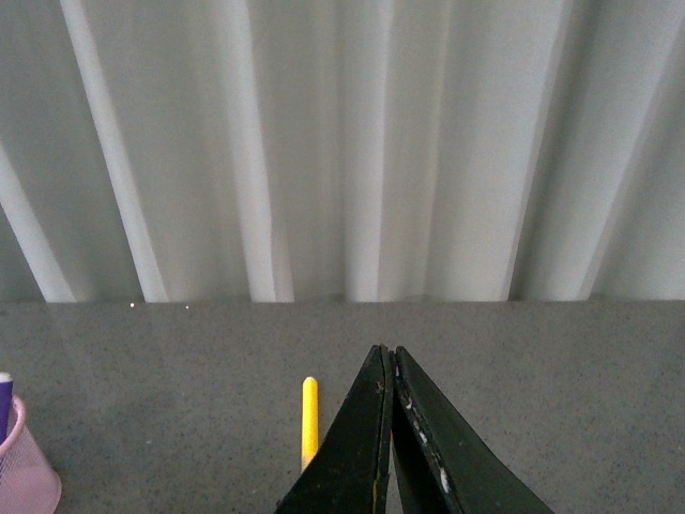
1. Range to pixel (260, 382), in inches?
around 18.8 in
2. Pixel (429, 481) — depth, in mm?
around 66 mm
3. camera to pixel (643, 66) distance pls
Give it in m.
around 0.451 m
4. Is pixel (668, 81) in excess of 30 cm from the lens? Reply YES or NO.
YES
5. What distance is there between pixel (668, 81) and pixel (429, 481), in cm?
around 56.7 cm
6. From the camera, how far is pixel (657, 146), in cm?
around 52.6 cm
